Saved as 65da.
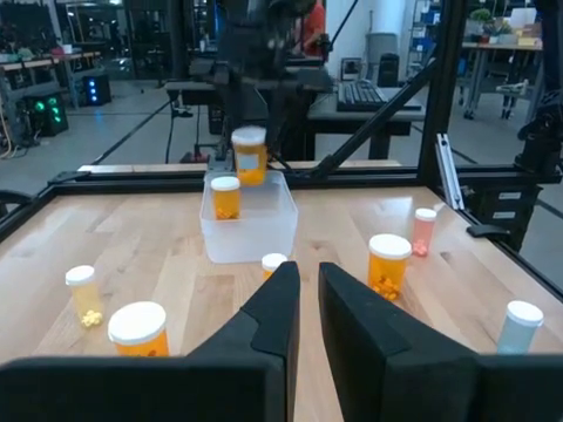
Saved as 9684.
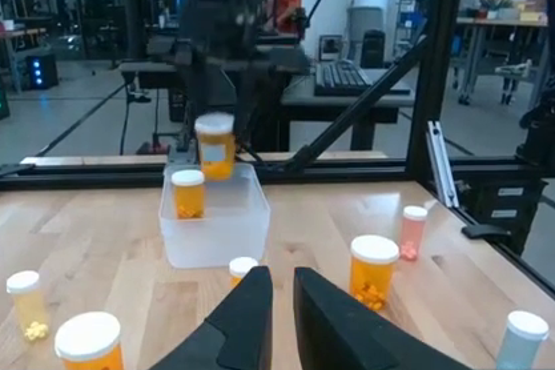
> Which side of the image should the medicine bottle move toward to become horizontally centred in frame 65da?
Left.
